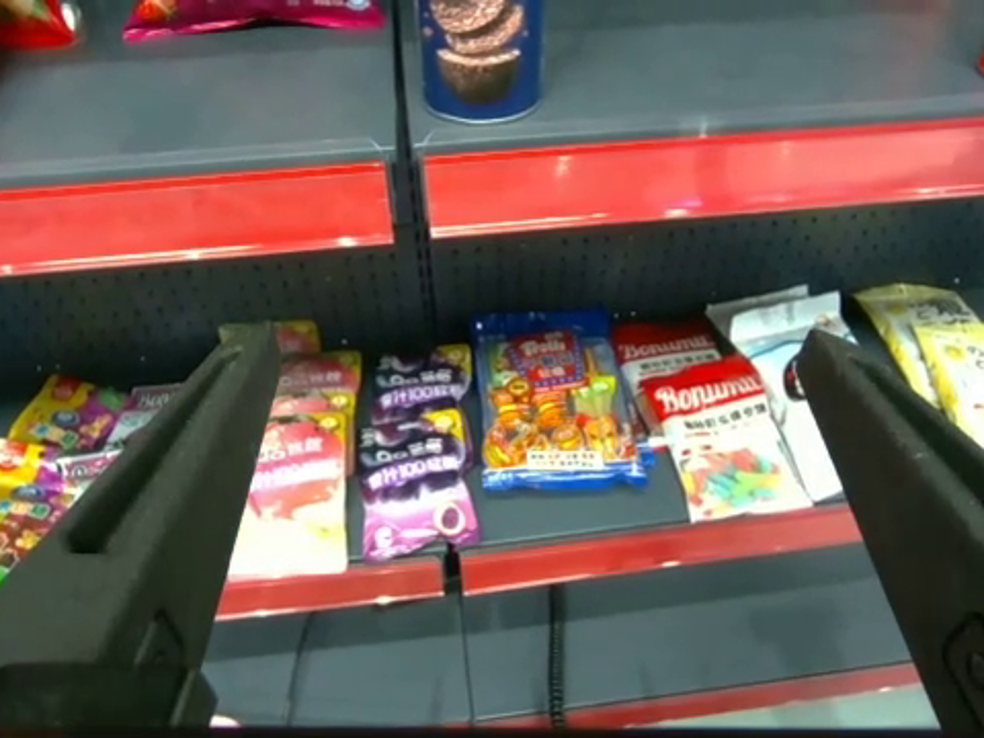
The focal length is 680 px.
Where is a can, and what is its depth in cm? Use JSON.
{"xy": [482, 33], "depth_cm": 34.8}
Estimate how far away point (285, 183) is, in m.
0.361
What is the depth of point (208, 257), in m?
0.377
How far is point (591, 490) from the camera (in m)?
0.698
